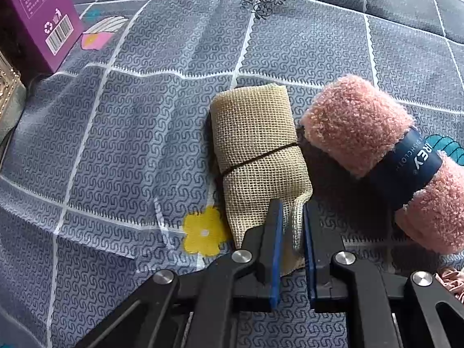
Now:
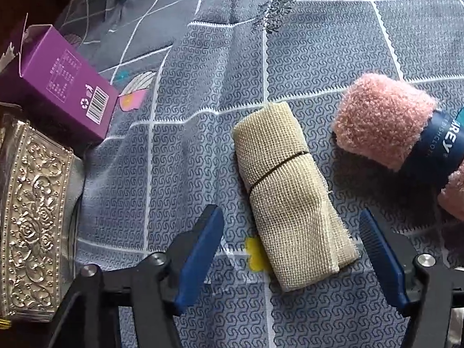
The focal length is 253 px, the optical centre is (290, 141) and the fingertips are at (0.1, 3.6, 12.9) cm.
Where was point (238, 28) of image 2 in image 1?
out of view
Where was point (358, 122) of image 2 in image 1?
[334, 118]
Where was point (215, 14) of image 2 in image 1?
out of view
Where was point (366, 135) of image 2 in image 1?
[338, 133]
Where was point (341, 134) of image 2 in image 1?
[312, 127]
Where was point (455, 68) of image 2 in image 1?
[429, 99]
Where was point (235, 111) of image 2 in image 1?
[203, 80]
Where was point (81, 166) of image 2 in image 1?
[23, 96]
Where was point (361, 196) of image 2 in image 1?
[318, 196]
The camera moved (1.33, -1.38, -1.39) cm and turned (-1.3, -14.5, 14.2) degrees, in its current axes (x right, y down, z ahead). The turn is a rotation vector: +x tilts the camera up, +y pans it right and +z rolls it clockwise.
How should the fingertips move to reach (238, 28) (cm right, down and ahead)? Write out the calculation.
Same point in image 1: out of view, so can't triangulate
Depth by eye ≈ 23.1 cm
Right of the camera ≈ -5.2 cm
Down from the camera ≈ -11.3 cm
Offset = (right, down, depth) - fingertips = (-5.2, -11.3, 23.1) - (0.1, 3.6, 12.9) = (-5.3, -14.9, 10.2) cm
Would closing now pinch that exact spot? no
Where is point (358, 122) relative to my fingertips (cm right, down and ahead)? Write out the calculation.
Same point in image 1: (334, 118)
Lens distortion: small
Corrected for the turn = (334, 118) rotated by (1.3, 14.5, -14.2) degrees = (395, 91)
Parallax in x = 395 - 358 = 37 px
Pixels from centre = 395 - 290 = 105 px
Depth = (focal length × move right - pixels from centre × move ahead) / parallax = (253 × 1.33 - 105 × (-1.39)) / 37 = (336.49 - (-145.95)) / 37 = 482.44 / 37 = 13.0 cm
Right of the camera = (x - centre x) × depth / focal length = (358 - 290) × 13.0 / 253 = 3.5 cm
Down from the camera = (y - centre y) × depth / focal length = (122 - 141) × 13.0 / 253 = -1.0 cm
Offset = (right, down, depth) - fingertips = (3.5, -1.0, 13.0) - (0.1, 3.6, 12.9) = (3.4, -4.6, 0.1) cm
Would closing now pinch that exact spot? no
